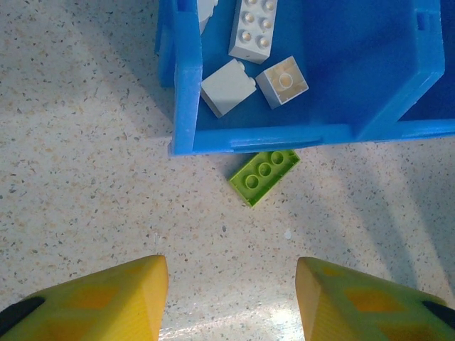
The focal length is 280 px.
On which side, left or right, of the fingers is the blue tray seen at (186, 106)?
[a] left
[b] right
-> a
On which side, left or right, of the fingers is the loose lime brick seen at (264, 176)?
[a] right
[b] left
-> a
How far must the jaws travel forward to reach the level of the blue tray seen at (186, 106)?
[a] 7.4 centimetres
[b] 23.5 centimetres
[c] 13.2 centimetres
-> a
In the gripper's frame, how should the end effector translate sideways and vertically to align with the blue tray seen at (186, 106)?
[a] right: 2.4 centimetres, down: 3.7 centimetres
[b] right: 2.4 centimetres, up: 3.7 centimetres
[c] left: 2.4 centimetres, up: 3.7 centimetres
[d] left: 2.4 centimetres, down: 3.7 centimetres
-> c
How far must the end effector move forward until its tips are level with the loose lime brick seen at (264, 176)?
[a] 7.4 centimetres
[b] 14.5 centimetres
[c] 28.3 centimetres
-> b
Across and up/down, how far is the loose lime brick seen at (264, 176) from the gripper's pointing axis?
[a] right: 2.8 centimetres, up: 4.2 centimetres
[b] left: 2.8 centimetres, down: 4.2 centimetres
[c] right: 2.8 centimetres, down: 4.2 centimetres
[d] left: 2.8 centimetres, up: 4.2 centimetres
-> c
